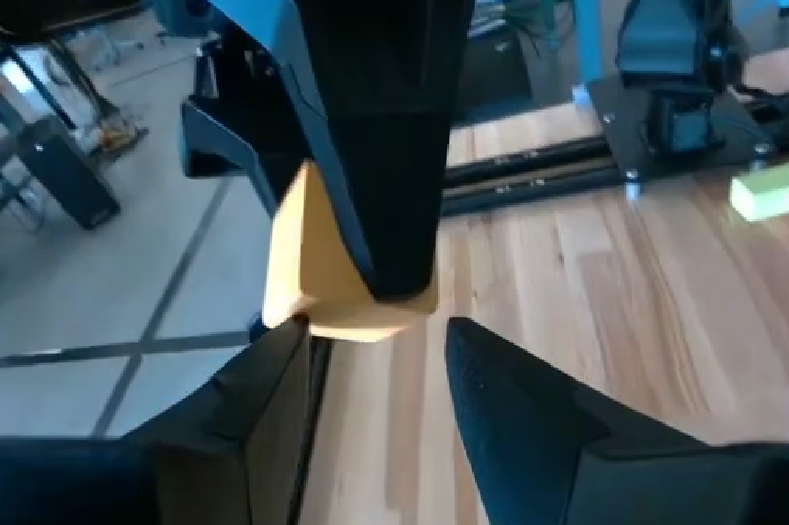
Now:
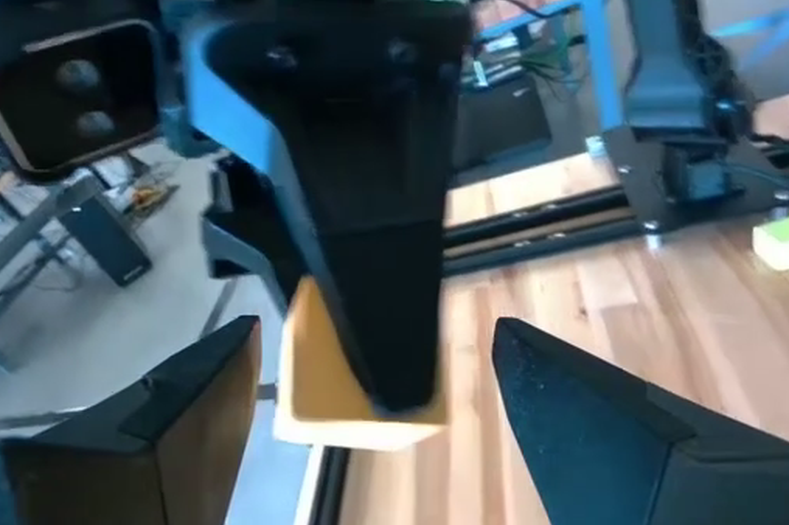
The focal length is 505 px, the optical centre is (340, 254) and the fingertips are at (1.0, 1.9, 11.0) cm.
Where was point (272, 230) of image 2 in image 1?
[265, 122]
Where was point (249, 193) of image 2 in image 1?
[238, 84]
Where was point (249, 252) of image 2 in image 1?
[238, 144]
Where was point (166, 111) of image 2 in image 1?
out of view
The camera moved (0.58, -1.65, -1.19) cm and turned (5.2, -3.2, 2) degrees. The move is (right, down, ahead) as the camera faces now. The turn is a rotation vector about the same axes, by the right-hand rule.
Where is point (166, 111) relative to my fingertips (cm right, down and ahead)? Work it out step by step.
In image 1: out of view, so can't triangulate
Depth ≈ 14.8 cm
Right of the camera = (x - centre x) * depth / focal length = (166 - 340) * 14.8 / 505 = -5.1 cm
Down from the camera = (y - centre y) * depth / focal length = (111 - 254) * 14.8 / 505 = -4.2 cm
From the fingertips = (right, down, depth) - fingertips = (-5.1, -4.2, 14.8) - (1.0, 1.9, 11.0) = (-6.1, -6.1, 3.8) cm
Is that point where the fingertips would close? no
